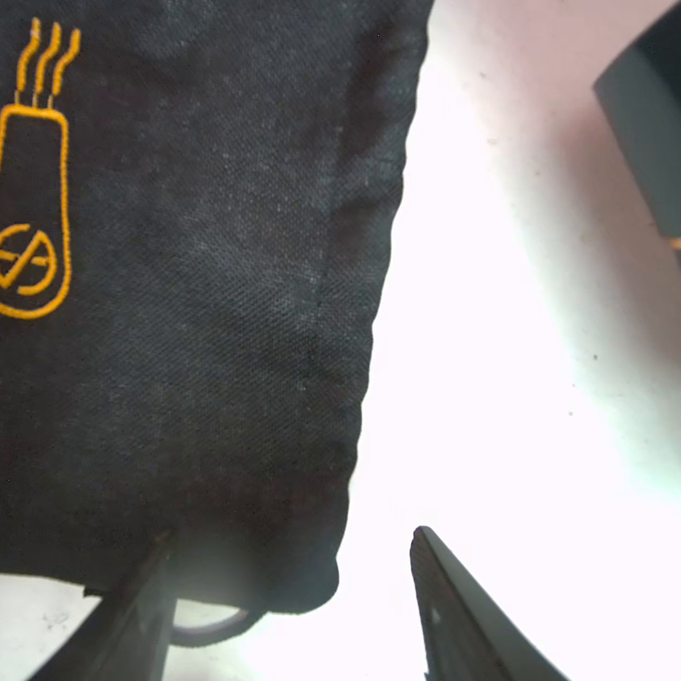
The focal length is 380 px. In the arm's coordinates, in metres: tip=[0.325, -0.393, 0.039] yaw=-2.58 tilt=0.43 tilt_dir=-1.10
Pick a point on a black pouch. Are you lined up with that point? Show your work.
Black pouch: at (72, 214)
Where the gripper would land: (292, 502)
Error right in the image ≈ -0.062 m
Error up in the image ≈ 0.082 m
Image right, in the arm's axes = (cos(yaw), sin(yaw)) = (cos(-2.58), sin(-2.58)) = (-0.846, -0.533)
Image up, in the arm's axes = (-sin(yaw), cos(yaw)) = (0.533, -0.846)
Move = error right * image right + error up * image up = -0.062 * (-0.846, -0.533) + 0.082 * (0.533, -0.846) = (0.096, -0.036) m
Target = tip + move = (0.325, -0.393) + (0.096, -0.036) = (0.421, -0.429) m
Distance to move = sqrt(0.096^2 + (-0.036)^2) = 0.103 m
Lined up (within 0.02 m)? 0.103 >= 0.02, so no
